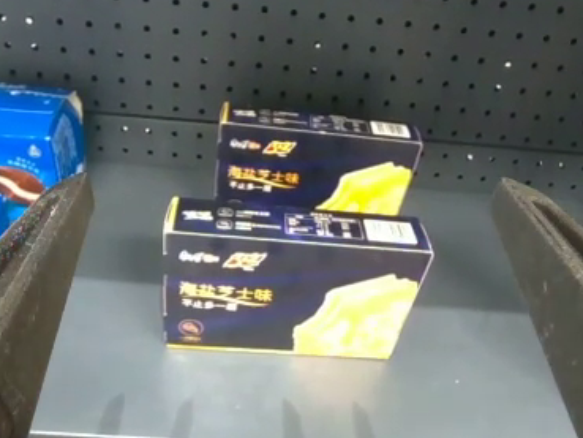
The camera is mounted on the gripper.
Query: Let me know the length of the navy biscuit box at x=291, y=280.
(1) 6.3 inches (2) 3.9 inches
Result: (1) 6.3 inches
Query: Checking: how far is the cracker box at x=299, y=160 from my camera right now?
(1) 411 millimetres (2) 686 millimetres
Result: (1) 411 millimetres
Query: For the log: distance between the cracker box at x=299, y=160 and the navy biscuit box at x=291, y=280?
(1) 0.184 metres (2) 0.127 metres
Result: (2) 0.127 metres
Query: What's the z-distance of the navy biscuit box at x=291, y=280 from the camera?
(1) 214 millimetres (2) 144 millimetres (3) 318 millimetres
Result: (3) 318 millimetres
